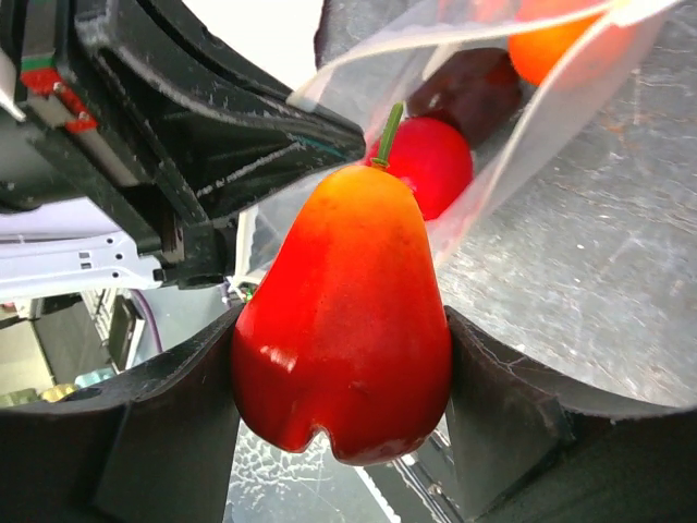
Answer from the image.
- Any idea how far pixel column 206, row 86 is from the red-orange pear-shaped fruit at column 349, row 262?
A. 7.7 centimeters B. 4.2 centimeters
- A
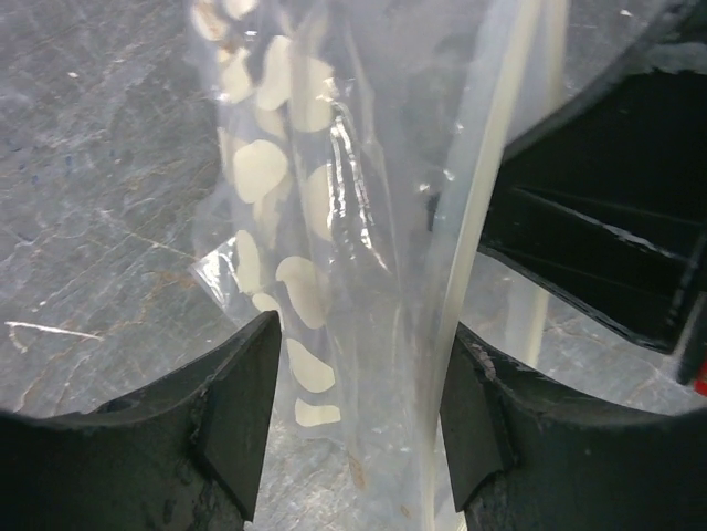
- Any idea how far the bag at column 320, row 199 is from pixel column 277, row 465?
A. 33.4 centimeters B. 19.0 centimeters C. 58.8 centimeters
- B
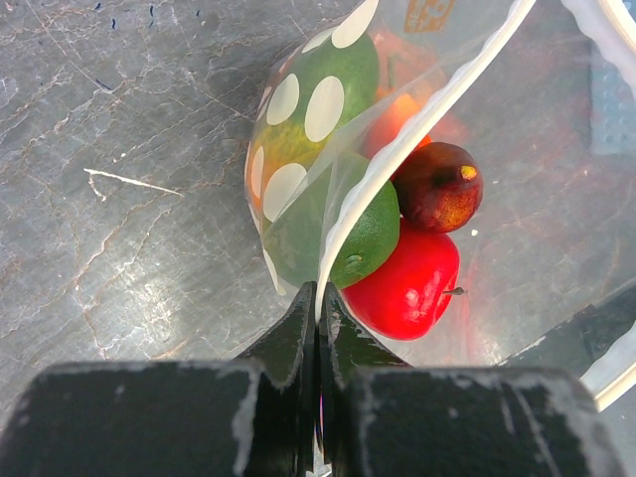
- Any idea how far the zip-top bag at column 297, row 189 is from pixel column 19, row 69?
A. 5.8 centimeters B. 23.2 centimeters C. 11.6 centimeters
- B
